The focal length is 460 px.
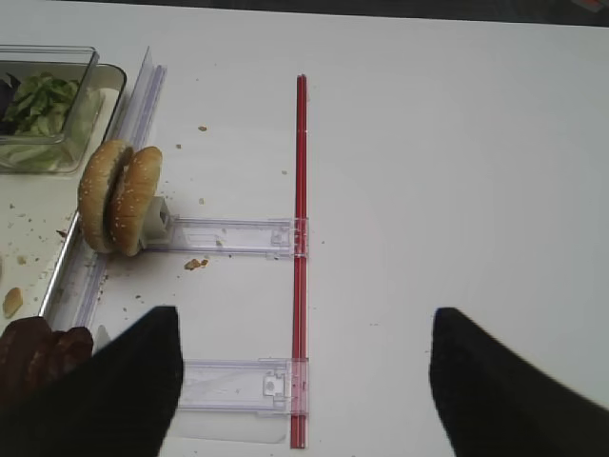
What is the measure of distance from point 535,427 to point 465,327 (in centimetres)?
3.4

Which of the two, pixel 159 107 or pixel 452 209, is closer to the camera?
pixel 452 209

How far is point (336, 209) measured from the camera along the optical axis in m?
0.430

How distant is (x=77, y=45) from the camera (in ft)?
1.836

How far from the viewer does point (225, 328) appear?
1.164 feet

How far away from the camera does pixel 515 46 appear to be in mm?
600

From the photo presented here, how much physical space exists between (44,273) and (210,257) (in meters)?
0.130

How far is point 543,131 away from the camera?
0.505 meters

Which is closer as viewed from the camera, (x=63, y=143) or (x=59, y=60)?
(x=63, y=143)

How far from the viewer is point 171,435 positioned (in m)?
0.309

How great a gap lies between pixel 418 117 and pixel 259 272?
0.840ft

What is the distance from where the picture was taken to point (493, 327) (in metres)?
0.367

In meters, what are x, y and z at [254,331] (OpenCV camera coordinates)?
(-0.040, 0.090, 0.355)

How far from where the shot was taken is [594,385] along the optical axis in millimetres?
344

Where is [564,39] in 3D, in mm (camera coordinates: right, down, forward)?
(338, -229, 615)

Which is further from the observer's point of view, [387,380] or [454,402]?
[387,380]

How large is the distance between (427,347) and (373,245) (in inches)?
3.85
